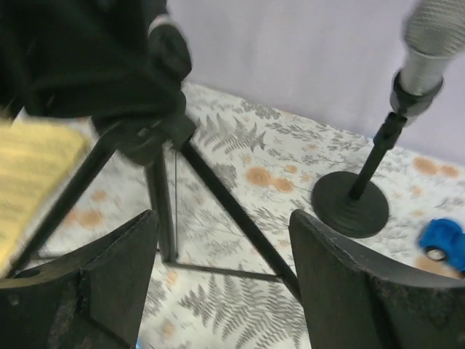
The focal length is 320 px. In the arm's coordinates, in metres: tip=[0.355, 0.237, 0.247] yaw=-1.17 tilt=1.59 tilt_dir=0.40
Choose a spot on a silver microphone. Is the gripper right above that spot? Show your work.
Silver microphone: pixel (445, 21)
Where the gripper would land: (209, 345)
Offset right in the image ≈ 0.143 m
Offset up in the image ≈ 0.126 m
Image right, in the arm's axes = (cos(yaw), sin(yaw)) = (cos(-1.17), sin(-1.17)) = (0.390, -0.921)
Image up, in the arm's axes = (-sin(yaw), cos(yaw)) = (0.921, 0.390)
Move = offset right × image right + offset up × image up = 0.143 × (0.390, -0.921) + 0.126 × (0.921, 0.390) = (0.172, -0.083) m
New position = tip + move = (0.355, 0.237) + (0.172, -0.083) = (0.527, 0.154) m
Distance to move = √(0.172² + (-0.083)²) = 0.191 m
Lined up (within 0.02 m)? 0.191 ≥ 0.02, so no
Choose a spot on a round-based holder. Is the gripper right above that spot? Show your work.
Round-based holder: pixel (355, 217)
Where the gripper would land: (209, 345)
Offset right in the image ≈ 0.198 m
Offset up in the image ≈ 0.159 m
Image right, in the arm's axes = (cos(yaw), sin(yaw)) = (cos(-1.17), sin(-1.17)) = (0.390, -0.921)
Image up, in the arm's axes = (-sin(yaw), cos(yaw)) = (0.921, 0.390)
Move = offset right × image right + offset up × image up = 0.198 × (0.390, -0.921) + 0.159 × (0.921, 0.390) = (0.224, -0.120) m
New position = tip + move = (0.355, 0.237) + (0.224, -0.120) = (0.579, 0.117) m
Distance to move = √(0.224² + (-0.120)²) = 0.254 m
Lined up (within 0.02 m)? 0.254 ≥ 0.02, so no
